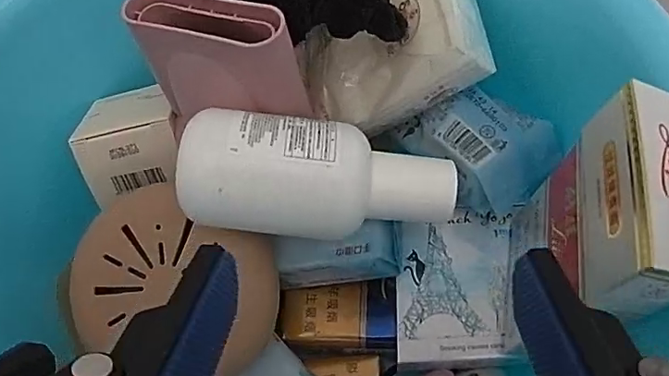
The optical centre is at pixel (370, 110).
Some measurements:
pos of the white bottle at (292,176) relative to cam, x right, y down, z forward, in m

(-0.023, 0.020, 0.169)

